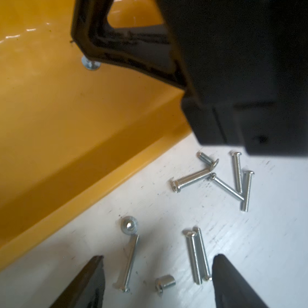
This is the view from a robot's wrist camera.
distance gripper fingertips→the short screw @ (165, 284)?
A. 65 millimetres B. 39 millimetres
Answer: B
